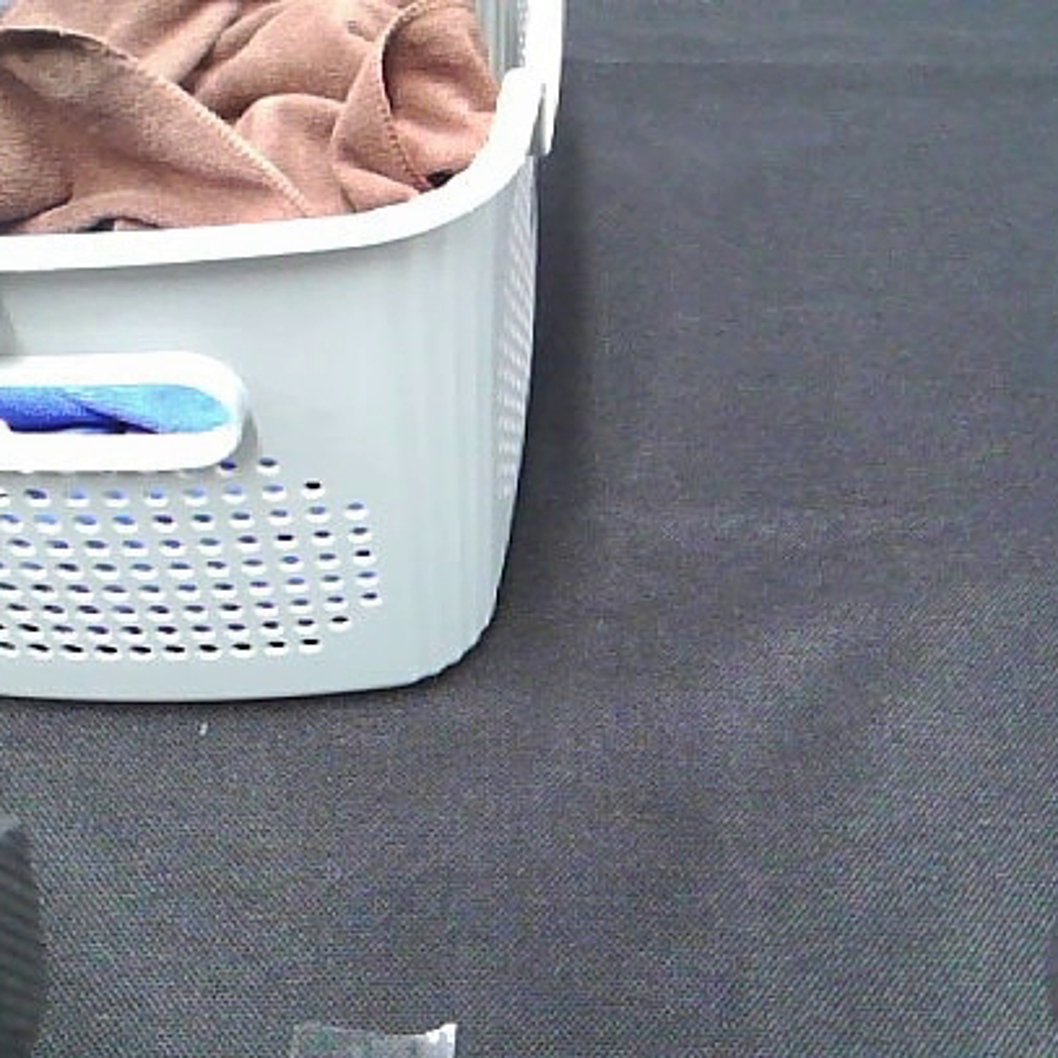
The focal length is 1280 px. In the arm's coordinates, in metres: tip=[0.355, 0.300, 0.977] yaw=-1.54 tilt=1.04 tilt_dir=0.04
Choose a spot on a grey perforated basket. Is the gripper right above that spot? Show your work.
Grey perforated basket: pixel (375, 391)
Spot straight below the gripper: below the picture
Gap right in the picture ≈ -0.041 m
Gap up in the picture ≈ 0.181 m
Picture right, in the arm's axes = (cos(yaw), sin(yaw)) = (cos(-1.54), sin(-1.54)) = (0.031, -1.000)
Picture up, in the arm's axes = (-sin(yaw), cos(yaw)) = (1.000, 0.031)
Move = gap right × picture right + gap up × picture up = -0.041 × (0.031, -1.000) + 0.181 × (1.000, 0.031) = (0.180, 0.047) m
Target = tip + move = (0.355, 0.300) + (0.180, 0.047) = (0.535, 0.347) m
Length of the move = √(0.180² + 0.047²) = 0.186 m
Lined up (within 0.02 m)? 0.186 ≥ 0.02, so no
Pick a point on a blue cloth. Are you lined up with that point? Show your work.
Blue cloth: pixel (63, 414)
Spot straight below the gripper: below the picture
Gap right in the picture ≈ -0.134 m
Gap up in the picture ≈ 0.207 m
Picture right, in the arm's axes = (cos(yaw), sin(yaw)) = (cos(-1.54), sin(-1.54)) = (0.031, -1.000)
Picture up, in the arm's axes = (-sin(yaw), cos(yaw)) = (1.000, 0.031)
Move = gap right × picture right + gap up × picture up = -0.134 × (0.031, -1.000) + 0.207 × (1.000, 0.031) = (0.203, 0.140) m
Target = tip + move = (0.355, 0.300) + (0.203, 0.140) = (0.558, 0.440) m
Length of the move = √(0.203² + 0.140²) = 0.247 m
Lined up (within 0.02 m)? 0.247 ≥ 0.02, so no
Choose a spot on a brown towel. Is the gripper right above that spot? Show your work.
Brown towel: pixel (193, 118)
Spot straight below the gripper: below the picture
Gap right in the picture ≈ -0.115 m
Gap up in the picture ≈ 0.330 m
Picture right, in the arm's axes = (cos(yaw), sin(yaw)) = (cos(-1.54), sin(-1.54)) = (0.031, -1.000)
Picture up, in the arm's axes = (-sin(yaw), cos(yaw)) = (1.000, 0.031)
Move = gap right × picture right + gap up × picture up = -0.115 × (0.031, -1.000) + 0.330 × (1.000, 0.031) = (0.326, 0.125) m
Target = tip + move = (0.355, 0.300) + (0.326, 0.125) = (0.681, 0.425) m
Length of the move = √(0.326² + 0.125²) = 0.349 m
Lined up (within 0.02 m)? 0.349 ≥ 0.02, so no
